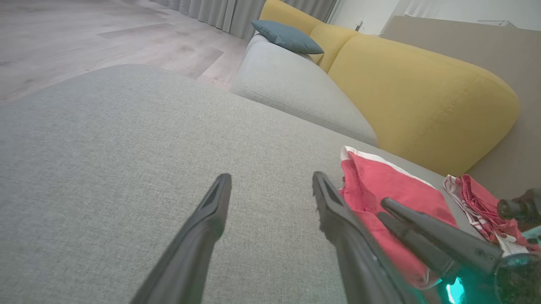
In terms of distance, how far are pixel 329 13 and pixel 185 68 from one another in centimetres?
283.6

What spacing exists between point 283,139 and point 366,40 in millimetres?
1249

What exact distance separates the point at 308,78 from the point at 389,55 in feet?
1.323

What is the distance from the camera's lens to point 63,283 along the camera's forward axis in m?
0.125

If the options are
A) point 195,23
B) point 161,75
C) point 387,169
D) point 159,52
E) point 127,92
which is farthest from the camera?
point 195,23

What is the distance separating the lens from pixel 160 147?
23.3 cm

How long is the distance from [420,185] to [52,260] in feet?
1.213

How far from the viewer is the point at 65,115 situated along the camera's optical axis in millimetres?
224

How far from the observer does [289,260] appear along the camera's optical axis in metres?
0.192

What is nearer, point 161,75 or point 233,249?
point 233,249

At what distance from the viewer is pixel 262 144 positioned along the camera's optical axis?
1.019 feet

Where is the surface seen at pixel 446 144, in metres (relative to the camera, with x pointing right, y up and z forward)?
(0.579, 0.055, 0.663)

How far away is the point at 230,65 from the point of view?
1.891 meters

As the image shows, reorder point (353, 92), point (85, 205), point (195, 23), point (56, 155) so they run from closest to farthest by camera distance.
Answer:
1. point (85, 205)
2. point (56, 155)
3. point (353, 92)
4. point (195, 23)

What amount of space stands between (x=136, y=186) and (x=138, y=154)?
42mm

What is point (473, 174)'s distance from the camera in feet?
2.405

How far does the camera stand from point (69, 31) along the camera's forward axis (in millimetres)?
1199

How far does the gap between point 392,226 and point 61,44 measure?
1.658 m

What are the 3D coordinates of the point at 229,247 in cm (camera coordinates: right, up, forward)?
(-3.6, -7.6, 18.0)

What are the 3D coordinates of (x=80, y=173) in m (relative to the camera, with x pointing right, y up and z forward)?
(-0.169, -0.011, 0.178)

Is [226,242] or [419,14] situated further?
[419,14]

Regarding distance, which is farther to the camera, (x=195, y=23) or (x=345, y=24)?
(x=195, y=23)

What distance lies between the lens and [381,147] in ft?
2.612
